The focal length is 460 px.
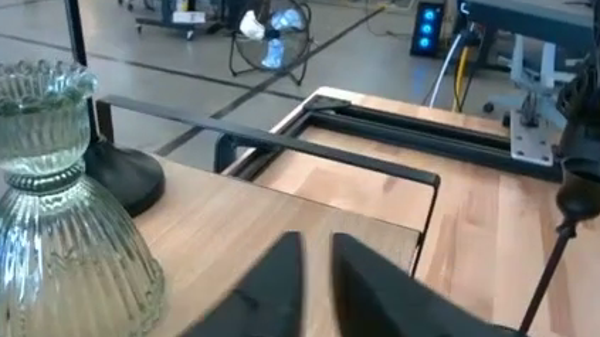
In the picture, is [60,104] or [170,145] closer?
[60,104]

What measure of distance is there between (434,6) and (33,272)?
4.317 metres

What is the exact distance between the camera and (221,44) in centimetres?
403.6

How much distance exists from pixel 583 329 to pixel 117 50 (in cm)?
391.4

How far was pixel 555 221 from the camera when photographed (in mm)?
526

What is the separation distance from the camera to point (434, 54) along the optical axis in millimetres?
4202

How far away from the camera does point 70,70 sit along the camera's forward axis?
0.145 metres

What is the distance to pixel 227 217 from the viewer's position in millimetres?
235

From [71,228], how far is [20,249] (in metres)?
0.016

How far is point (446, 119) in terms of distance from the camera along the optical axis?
29.50 inches

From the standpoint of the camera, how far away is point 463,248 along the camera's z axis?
46.9cm

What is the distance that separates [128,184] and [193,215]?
0.122ft

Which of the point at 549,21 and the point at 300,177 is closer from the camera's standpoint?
the point at 300,177

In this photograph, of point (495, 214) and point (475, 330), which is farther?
point (495, 214)

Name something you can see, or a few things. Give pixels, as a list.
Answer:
- pale glass holders (51, 218)

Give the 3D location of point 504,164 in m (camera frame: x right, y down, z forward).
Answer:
(0.270, -0.005, 0.624)

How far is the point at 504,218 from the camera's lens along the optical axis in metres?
0.525

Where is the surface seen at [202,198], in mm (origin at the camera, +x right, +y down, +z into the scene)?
(-53, 17, 247)
